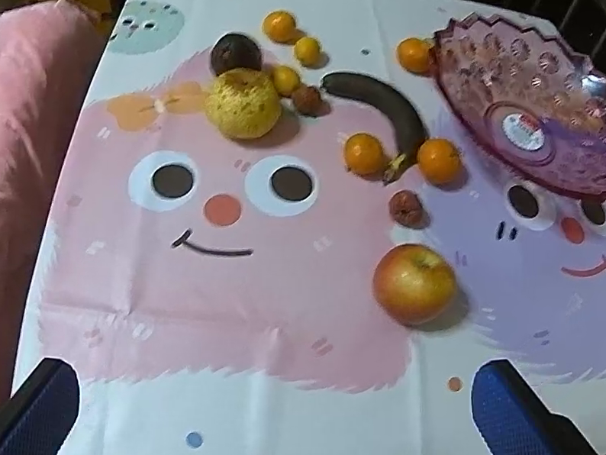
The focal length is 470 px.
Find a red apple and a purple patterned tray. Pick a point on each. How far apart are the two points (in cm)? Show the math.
Red apple: at (414, 279), depth: about 34.3 cm
Purple patterned tray: at (533, 100), depth: about 51.4 cm
Gap across the image: about 30.4 cm
Depth gap = 51.4 - 34.3 = 17.1 cm
Total distance = sqrt(gap across the image^2 + depth gap^2) = sqrt(30.4^2 + 17.1^2) = 34.9 cm
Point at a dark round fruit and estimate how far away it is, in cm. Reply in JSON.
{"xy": [236, 49], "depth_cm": 44.3}
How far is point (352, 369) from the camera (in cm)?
36.1
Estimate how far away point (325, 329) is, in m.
0.377
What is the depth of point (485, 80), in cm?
51.5
